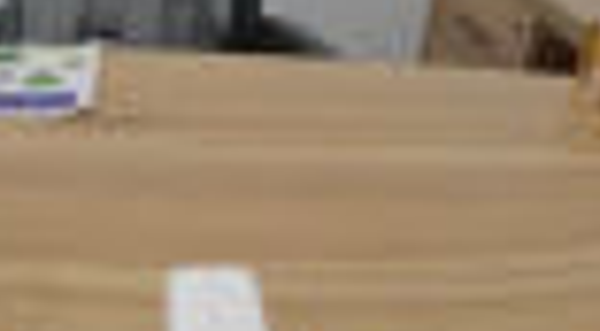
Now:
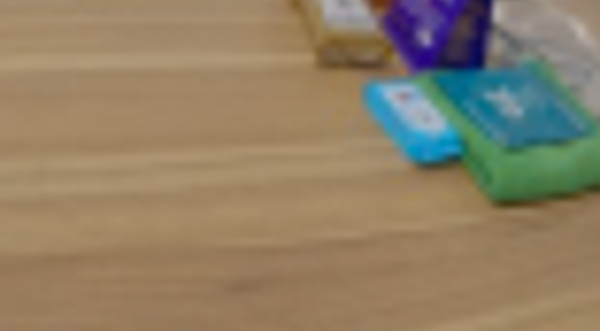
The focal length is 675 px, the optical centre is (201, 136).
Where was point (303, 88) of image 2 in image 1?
out of view
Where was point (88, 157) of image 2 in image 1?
[538, 254]
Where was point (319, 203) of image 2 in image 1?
out of view
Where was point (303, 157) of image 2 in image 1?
out of view
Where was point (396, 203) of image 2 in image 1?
out of view
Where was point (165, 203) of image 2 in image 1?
out of view
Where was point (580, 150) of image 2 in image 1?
out of view
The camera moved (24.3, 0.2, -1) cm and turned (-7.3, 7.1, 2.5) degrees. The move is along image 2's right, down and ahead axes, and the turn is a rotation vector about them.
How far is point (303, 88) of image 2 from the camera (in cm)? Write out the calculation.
Match in image 1: out of view, so can't triangulate
Estimated depth: about 53.0 cm
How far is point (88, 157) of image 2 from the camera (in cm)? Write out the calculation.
Match in image 1: (538, 254)
Lens distortion: too large to triangulate
Estimated depth: about 43.4 cm
